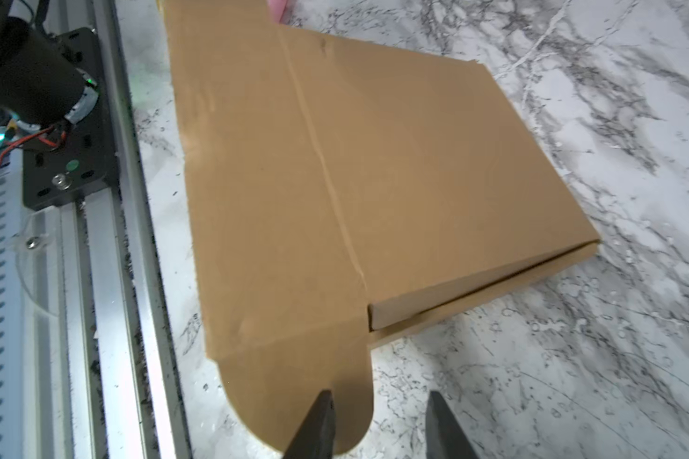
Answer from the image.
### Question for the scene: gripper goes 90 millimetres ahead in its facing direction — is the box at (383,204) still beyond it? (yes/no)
no

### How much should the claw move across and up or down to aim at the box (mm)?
Shift 2 millimetres to the right and 38 millimetres up.

